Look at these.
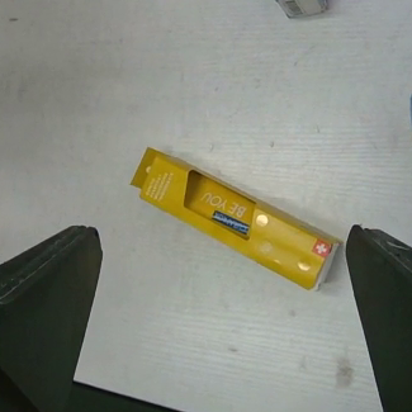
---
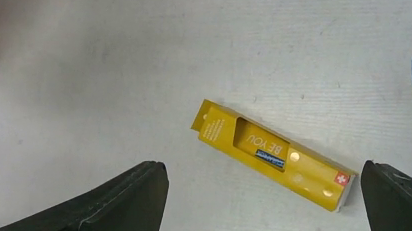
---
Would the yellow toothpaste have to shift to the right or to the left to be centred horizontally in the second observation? left
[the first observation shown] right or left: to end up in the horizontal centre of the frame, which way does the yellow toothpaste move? left
